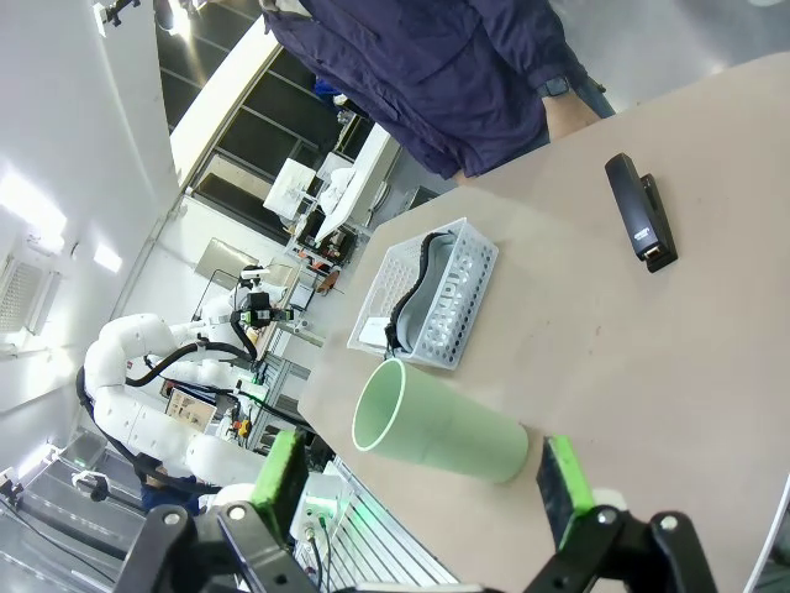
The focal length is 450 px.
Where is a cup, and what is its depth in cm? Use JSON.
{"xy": [438, 426], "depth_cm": 36.8}
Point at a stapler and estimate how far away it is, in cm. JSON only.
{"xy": [642, 211], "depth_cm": 35.5}
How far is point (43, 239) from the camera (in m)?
2.318
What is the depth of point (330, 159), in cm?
464.0
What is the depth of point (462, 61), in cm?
62.6
